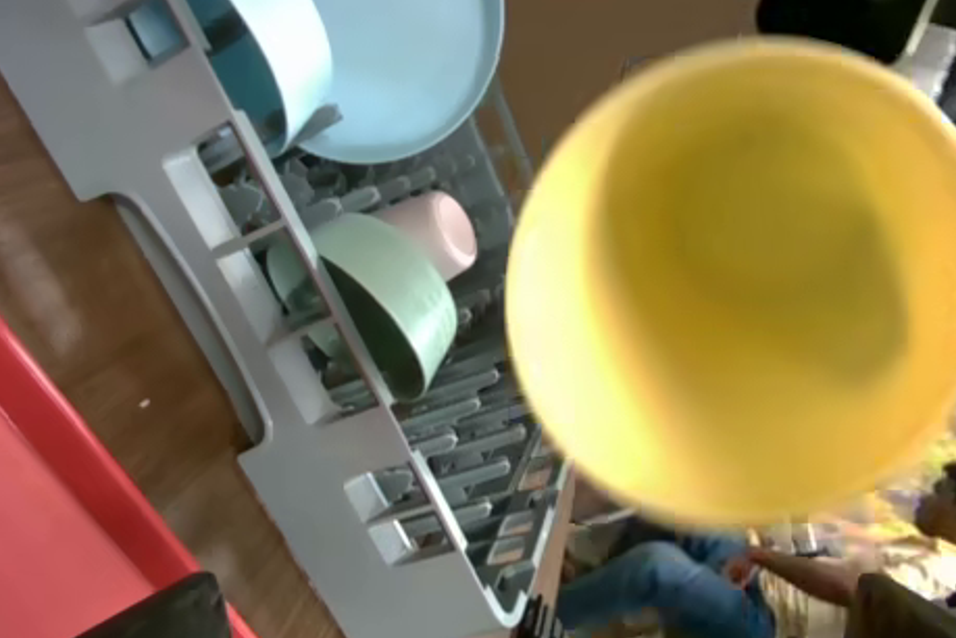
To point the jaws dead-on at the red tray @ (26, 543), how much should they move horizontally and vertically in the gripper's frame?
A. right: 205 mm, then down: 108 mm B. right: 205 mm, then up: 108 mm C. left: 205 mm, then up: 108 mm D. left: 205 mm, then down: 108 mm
D.

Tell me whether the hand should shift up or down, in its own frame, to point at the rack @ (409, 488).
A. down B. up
A.

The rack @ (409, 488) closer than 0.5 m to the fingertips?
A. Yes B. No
A.

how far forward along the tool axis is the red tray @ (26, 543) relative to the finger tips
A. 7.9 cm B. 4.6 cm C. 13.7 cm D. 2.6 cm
C.

